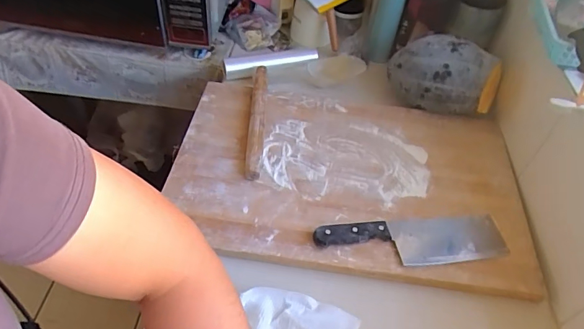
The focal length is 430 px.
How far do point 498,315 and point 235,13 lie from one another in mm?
847

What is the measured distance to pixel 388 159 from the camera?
74.9 cm

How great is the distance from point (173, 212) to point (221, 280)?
69 millimetres

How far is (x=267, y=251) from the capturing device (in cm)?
61.3

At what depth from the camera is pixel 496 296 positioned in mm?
610

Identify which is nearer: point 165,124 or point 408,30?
point 408,30

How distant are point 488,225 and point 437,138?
0.629 feet

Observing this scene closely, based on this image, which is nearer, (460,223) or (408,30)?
(460,223)

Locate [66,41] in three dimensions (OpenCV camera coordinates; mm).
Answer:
(-491, -267, 938)

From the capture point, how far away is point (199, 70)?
945mm

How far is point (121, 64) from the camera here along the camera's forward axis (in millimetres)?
949

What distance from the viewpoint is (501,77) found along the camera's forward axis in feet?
2.653

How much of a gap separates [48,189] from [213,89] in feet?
2.039

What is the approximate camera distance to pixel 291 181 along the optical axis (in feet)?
2.293

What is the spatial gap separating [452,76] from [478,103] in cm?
8.0

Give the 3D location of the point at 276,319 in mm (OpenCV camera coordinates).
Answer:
(-20, 203, 566)

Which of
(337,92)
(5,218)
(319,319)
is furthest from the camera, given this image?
(337,92)

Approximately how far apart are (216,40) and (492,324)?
0.797m

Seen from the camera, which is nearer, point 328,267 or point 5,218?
point 5,218

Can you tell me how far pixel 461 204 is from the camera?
695 millimetres

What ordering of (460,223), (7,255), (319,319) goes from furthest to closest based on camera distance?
(460,223)
(319,319)
(7,255)

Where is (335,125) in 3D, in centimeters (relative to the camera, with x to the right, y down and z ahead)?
(8.0, -7.3, 80.3)

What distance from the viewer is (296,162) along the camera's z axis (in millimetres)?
729
